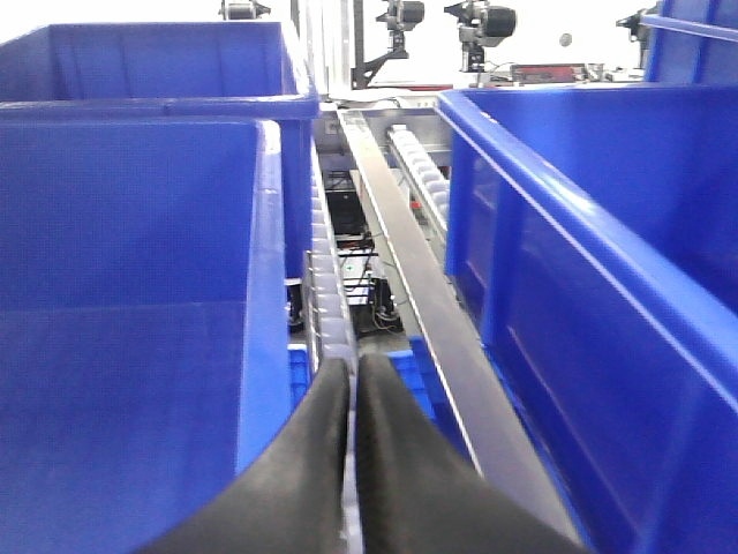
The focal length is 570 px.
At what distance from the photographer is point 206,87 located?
0.863 m

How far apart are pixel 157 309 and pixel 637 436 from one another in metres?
0.367

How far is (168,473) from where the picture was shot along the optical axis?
335 mm

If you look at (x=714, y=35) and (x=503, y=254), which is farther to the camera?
(x=714, y=35)

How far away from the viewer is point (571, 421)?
0.317 metres

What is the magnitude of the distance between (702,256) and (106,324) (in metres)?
0.557

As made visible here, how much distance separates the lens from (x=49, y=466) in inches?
13.38

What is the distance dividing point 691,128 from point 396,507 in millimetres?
545

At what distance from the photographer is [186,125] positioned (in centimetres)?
41.2

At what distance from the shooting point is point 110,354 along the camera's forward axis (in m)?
0.429

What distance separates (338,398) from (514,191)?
0.947 ft

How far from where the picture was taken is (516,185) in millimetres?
318

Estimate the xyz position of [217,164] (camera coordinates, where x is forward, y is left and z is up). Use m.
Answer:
(0.428, 0.105, 0.066)

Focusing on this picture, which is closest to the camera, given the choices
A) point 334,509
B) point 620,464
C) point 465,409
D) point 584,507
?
point 334,509

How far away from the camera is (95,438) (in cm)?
36.0

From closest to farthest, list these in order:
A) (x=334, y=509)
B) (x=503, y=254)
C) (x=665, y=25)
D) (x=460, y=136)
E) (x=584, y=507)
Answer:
(x=334, y=509) < (x=584, y=507) < (x=503, y=254) < (x=460, y=136) < (x=665, y=25)

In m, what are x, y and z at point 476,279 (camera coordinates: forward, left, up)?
(0.461, -0.098, -0.022)

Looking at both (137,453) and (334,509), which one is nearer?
(334,509)

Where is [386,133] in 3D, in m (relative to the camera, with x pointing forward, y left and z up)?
(1.002, -0.054, 0.210)

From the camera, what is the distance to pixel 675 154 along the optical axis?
0.517 m

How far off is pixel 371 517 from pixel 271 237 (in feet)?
0.614

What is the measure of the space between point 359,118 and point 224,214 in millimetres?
551
